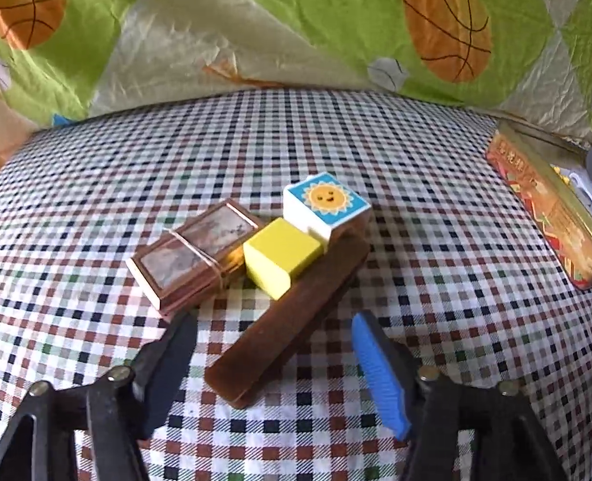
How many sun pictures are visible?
Just one.
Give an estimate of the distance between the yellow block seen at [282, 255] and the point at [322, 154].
About 0.139m
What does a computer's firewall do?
It filters network traffic to block unwanted connections.
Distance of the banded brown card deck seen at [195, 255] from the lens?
About 0.141m
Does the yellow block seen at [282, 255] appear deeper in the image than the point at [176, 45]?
No
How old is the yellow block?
Can't tell from the photo.
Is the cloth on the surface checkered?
Yes, the cloth has a checkered pattern.
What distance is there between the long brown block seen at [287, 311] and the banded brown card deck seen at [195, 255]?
About 0.056m
